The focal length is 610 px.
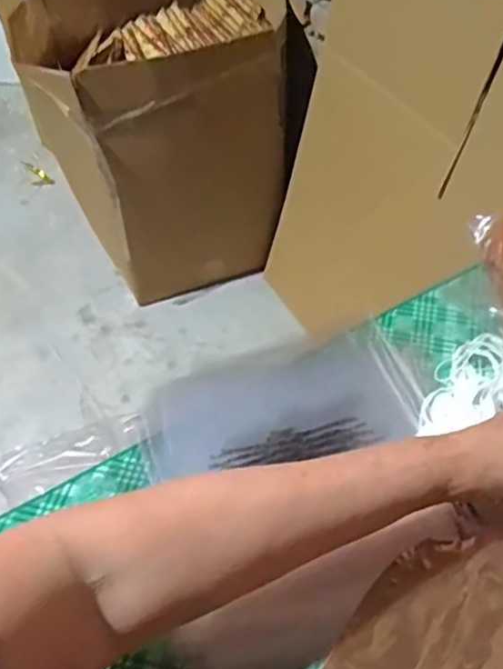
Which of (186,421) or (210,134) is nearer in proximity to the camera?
(186,421)

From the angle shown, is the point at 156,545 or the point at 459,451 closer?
the point at 156,545

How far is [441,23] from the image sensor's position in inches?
36.75

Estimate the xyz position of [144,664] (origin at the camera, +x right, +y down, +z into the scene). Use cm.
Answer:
(-6.6, 20.3, 36.7)

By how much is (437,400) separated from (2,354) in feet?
3.793

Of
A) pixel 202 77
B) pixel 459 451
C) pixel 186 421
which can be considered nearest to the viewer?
pixel 459 451

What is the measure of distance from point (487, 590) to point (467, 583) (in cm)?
1.3

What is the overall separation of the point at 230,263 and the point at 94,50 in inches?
21.05

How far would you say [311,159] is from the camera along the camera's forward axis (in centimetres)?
129.2

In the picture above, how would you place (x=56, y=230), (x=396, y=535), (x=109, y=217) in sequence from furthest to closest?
(x=56, y=230) > (x=109, y=217) > (x=396, y=535)

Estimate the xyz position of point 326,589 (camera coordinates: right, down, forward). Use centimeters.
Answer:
(4.9, 16.6, 38.6)

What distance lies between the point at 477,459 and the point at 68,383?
1172 mm

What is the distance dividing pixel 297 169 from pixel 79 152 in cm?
44.5

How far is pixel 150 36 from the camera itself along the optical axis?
1350mm

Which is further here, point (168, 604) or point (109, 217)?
point (109, 217)

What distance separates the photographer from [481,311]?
522mm

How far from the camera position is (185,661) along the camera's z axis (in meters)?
0.365

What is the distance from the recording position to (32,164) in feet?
6.066

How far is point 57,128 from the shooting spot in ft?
3.756

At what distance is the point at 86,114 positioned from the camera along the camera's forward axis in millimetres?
1123

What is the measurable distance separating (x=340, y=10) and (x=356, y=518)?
1.026 metres

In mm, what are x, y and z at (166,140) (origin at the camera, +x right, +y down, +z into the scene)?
(-163, -374, 1205)

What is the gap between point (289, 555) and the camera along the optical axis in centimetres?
32.6
